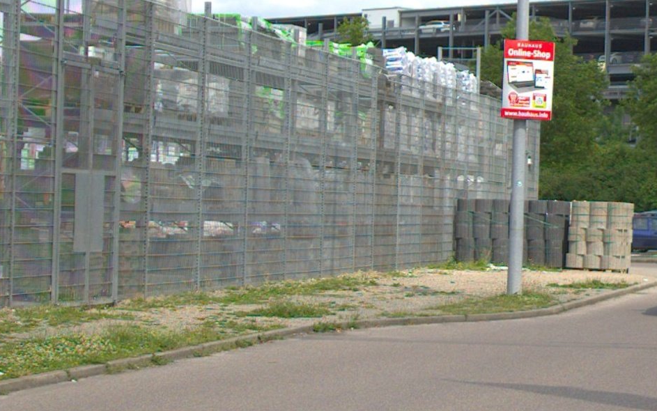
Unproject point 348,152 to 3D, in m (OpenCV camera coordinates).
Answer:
(0.35, -0.95, 42.87)

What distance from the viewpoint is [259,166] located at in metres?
37.6

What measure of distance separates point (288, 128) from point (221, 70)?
3785 millimetres

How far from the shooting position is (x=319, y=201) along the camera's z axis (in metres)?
41.2

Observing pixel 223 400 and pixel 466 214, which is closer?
pixel 223 400

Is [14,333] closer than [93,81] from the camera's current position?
Yes

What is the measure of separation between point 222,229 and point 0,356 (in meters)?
14.5

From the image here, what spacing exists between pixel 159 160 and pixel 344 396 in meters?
16.4

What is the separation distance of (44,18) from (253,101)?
5.07m

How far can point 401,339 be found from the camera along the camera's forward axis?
27.5 m

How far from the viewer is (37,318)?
89.3ft

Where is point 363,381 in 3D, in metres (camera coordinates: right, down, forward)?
(0.31, 1.54, 21.08)

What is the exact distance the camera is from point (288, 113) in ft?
136

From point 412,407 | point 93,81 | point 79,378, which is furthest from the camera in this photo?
point 93,81

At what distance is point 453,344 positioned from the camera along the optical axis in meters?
26.9

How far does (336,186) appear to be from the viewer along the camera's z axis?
4243cm

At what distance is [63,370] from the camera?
2068 centimetres

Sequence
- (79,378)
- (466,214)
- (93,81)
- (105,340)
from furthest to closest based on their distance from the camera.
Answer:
1. (466,214)
2. (93,81)
3. (105,340)
4. (79,378)

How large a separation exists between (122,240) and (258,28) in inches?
269

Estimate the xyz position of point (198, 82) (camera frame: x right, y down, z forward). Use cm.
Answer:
(-200, -188, 3667)

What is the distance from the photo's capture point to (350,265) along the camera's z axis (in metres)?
43.5

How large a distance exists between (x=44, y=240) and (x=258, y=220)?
30.4 feet

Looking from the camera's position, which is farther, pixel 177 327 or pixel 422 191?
pixel 422 191
